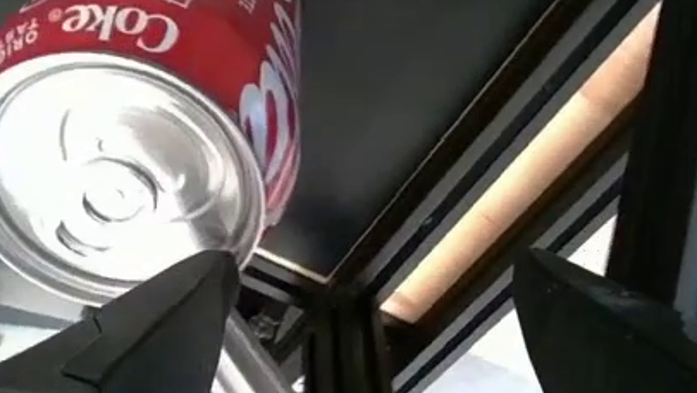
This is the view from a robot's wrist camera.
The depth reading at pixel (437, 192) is ten inches.
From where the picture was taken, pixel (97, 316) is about three inches away.
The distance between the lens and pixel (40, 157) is five inches.
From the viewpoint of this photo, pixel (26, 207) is five inches away.
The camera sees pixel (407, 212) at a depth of ten inches.
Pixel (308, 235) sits ten inches from the camera.
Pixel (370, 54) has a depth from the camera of nine inches.
